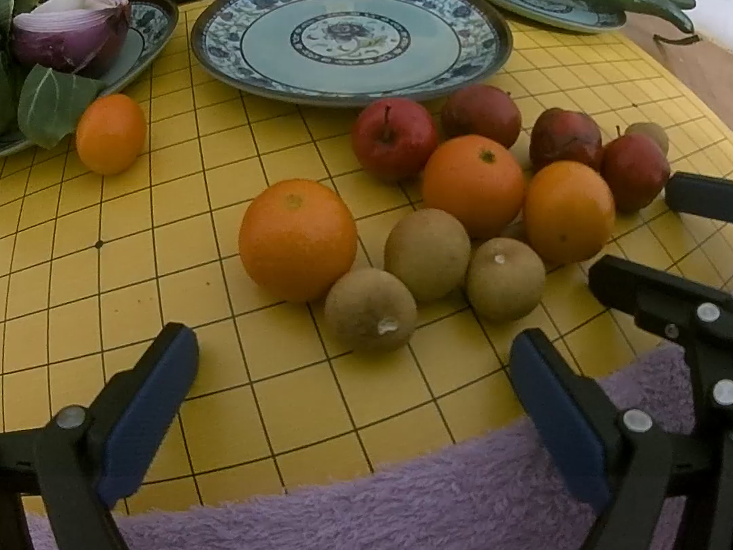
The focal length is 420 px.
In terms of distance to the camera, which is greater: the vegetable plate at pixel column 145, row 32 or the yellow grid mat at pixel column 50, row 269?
The vegetable plate.
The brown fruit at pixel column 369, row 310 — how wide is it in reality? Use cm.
2.4 centimeters.
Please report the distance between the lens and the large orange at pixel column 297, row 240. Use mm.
108 millimeters.
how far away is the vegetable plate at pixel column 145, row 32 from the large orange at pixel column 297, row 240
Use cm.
21.6 centimeters.
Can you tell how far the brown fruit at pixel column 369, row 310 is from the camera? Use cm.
10.3 centimeters.
